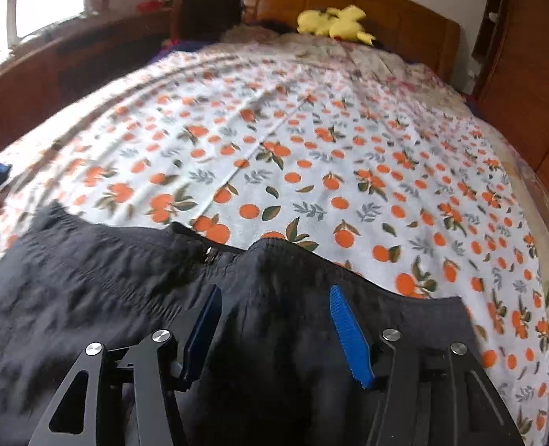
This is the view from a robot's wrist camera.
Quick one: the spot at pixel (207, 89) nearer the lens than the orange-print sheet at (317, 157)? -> nope
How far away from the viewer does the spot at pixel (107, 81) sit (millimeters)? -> 927 millimeters
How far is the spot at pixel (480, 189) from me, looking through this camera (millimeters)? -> 338 millimeters
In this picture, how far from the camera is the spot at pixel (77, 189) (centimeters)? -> 24.8 centimeters
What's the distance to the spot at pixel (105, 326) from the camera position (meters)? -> 0.124 meters
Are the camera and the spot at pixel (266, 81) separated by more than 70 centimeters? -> nope
